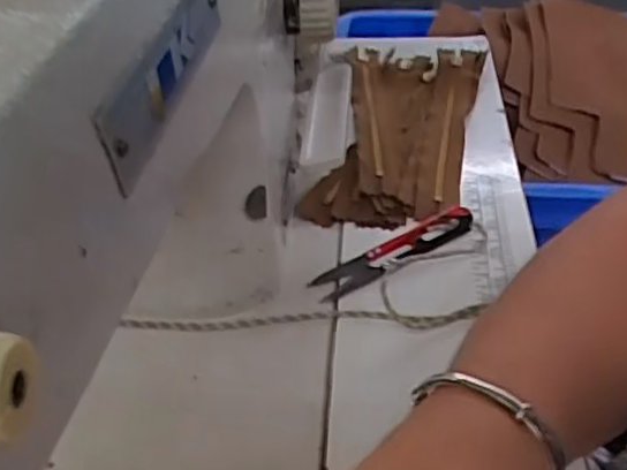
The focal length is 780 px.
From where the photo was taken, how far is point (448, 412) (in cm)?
28.6

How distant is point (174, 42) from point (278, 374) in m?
0.193

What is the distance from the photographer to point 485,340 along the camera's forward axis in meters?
0.320

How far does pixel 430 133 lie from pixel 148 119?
13.53 inches

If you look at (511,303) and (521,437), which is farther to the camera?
(511,303)

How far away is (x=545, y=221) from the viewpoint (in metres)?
0.605

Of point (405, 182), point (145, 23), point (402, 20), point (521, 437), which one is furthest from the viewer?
point (402, 20)

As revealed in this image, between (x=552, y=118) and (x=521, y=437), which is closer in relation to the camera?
(x=521, y=437)

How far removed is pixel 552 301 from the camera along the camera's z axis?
0.317m

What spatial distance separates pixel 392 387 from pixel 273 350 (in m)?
0.061

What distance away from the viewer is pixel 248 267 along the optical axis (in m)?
0.391

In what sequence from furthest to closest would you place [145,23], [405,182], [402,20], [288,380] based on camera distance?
[402,20] > [405,182] > [288,380] > [145,23]

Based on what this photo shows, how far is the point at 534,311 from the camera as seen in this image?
31.7 cm

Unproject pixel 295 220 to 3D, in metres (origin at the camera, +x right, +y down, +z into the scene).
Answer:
(-0.011, -0.009, 0.463)

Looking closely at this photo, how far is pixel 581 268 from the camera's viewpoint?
324 mm

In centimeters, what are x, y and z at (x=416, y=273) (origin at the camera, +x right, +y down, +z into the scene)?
(5.4, 2.0, 41.0)

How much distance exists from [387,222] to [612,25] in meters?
0.433

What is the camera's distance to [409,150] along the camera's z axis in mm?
512

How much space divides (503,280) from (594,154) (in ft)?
0.958

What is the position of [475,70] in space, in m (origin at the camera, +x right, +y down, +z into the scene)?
(0.121, -0.123, 0.583)

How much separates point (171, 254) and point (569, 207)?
35.0 centimetres

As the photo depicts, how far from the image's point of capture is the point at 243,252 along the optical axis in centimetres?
38.4
